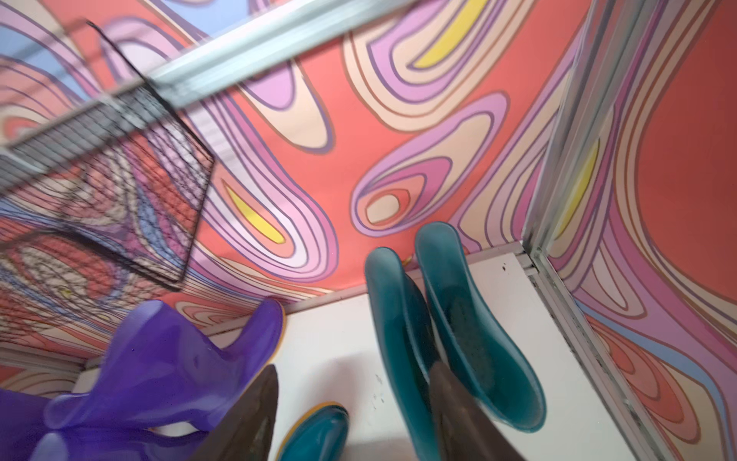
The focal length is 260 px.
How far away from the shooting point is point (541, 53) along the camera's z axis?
0.29 meters

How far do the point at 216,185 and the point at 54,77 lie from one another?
17.6cm

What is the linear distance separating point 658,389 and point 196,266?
727 millimetres

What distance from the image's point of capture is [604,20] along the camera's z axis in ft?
0.81

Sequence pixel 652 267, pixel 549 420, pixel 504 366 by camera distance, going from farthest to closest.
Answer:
pixel 549 420 > pixel 652 267 > pixel 504 366

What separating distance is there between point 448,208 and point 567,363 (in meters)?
0.28

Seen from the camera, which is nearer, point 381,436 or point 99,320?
point 381,436

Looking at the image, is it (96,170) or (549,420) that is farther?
(549,420)

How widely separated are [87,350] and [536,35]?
3.656 ft

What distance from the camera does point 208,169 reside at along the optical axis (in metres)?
0.34

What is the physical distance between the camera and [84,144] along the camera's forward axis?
0.26 metres

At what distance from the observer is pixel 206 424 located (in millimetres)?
449

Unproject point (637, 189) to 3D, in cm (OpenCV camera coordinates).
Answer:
(30.9, -4.1, 28.2)

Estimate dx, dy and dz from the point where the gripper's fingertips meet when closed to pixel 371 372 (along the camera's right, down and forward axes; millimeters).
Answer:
(28, 188, 371)

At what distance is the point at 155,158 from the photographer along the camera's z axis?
333 millimetres

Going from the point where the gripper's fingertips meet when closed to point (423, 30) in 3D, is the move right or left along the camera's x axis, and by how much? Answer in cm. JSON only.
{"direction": "right", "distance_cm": 6.8}

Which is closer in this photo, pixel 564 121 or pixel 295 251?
pixel 564 121

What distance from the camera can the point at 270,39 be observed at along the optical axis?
0.22 m

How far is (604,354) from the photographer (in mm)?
403

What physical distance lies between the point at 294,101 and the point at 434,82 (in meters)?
0.16

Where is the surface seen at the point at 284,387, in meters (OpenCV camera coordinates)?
(-0.138, 0.283, 0.502)

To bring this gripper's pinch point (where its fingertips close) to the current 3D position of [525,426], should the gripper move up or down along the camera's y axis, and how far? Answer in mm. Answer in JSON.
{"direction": "down", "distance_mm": 68}

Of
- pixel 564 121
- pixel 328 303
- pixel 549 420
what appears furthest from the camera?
pixel 328 303

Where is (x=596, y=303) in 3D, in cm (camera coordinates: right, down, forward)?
(37.7, 10.7, 40.3)

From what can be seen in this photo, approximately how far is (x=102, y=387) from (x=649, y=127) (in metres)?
0.65

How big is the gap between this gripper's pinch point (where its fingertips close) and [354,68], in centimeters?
28.1

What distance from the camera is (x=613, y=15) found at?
0.24m
